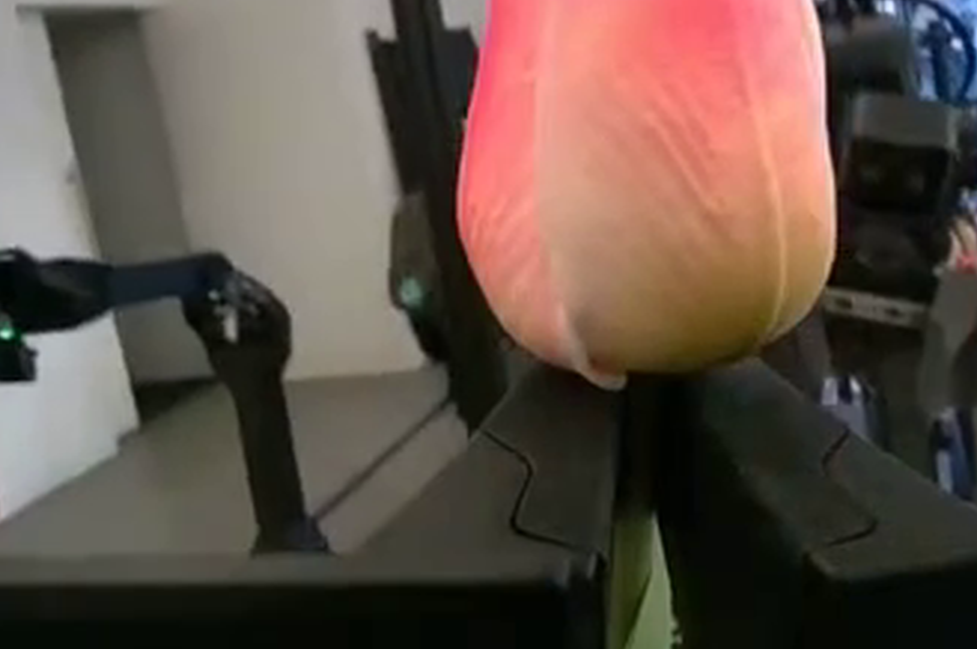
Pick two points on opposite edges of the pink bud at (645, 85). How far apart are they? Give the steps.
Actual span ≈ 3.1 cm
Edge pixels: (472, 100), (823, 71)
Span in the image = sqrt((823 - 472)^2 + (100 - 71)^2) = 352 px
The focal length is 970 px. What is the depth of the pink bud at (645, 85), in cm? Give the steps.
Depth = focal length * actual span / span in the image = 970 * 3.1 / 352 = 8.5 cm
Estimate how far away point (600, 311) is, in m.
0.081
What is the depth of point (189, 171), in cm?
451.7
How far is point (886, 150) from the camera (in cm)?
37.9
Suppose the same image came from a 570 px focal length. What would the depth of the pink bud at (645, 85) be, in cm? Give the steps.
Depth = focal length * actual span / span in the image = 570 * 3.1 / 352 = 5.0 cm
